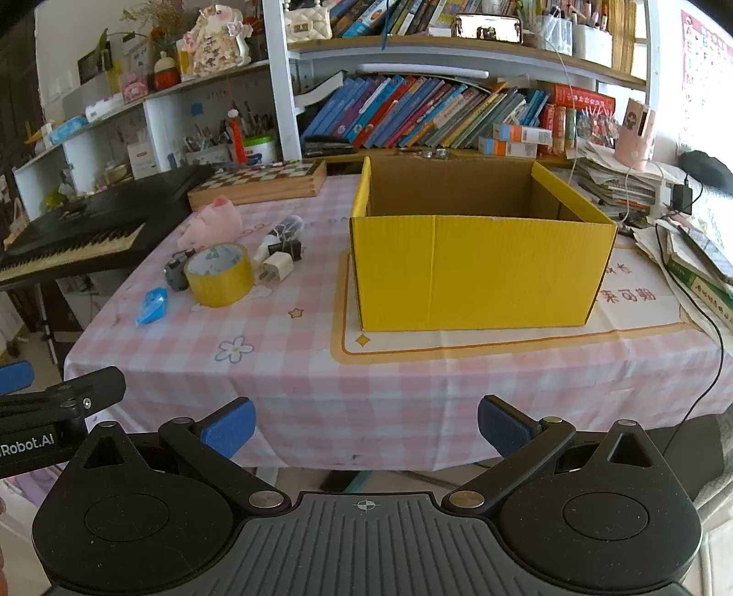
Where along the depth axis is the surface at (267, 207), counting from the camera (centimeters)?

61.4 cm

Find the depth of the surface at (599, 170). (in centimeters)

56.4 cm

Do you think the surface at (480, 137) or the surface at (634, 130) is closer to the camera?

the surface at (634, 130)

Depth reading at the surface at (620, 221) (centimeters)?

50.3 cm

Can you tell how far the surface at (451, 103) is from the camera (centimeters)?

69.9 cm

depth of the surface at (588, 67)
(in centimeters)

52.6 cm

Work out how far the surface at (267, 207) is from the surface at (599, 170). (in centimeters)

70.0 cm

